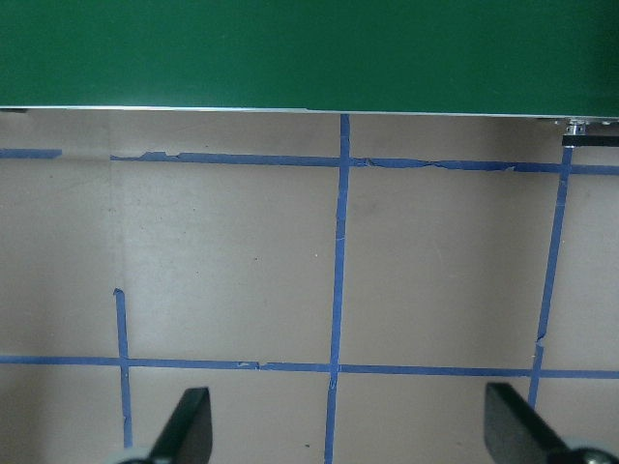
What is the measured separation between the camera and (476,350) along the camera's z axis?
0.518m

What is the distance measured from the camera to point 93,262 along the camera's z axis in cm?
49.8

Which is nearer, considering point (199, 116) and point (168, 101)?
point (168, 101)

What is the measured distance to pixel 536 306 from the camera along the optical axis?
507mm

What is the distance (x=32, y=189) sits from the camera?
1.580 ft

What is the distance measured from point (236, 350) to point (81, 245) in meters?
0.209

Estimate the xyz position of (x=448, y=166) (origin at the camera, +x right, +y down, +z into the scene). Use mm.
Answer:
(141, -66, 475)

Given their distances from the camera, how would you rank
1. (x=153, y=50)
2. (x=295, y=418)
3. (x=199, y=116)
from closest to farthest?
(x=153, y=50) → (x=199, y=116) → (x=295, y=418)

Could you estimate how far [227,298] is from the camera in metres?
0.506

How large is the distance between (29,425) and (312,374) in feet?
1.155

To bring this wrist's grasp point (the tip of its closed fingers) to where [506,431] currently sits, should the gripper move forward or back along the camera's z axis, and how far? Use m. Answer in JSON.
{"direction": "back", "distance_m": 0.031}

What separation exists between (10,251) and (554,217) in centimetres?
60.2

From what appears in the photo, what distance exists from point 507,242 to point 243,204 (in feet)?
0.959

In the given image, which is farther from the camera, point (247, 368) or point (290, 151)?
point (247, 368)

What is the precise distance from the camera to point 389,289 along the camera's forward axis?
0.503m

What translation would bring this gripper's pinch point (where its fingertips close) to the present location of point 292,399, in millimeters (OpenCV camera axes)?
(-38, 143, 372)

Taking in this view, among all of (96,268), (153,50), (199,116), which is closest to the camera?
(153,50)

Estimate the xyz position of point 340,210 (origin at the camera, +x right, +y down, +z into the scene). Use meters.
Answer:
(0.028, -0.020, 0.485)

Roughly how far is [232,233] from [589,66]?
1.232 ft

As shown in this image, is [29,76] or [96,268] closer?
[29,76]

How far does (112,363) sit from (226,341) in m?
0.138

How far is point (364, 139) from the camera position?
18.51 inches

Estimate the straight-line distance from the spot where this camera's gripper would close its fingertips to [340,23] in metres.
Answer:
0.325

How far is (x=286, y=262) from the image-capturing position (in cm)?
49.7

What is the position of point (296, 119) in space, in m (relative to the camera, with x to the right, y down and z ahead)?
(-0.020, -0.114, 0.466)

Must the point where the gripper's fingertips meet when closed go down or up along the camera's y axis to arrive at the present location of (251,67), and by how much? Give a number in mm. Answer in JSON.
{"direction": "up", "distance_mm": 201}

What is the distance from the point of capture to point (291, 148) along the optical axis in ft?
1.549
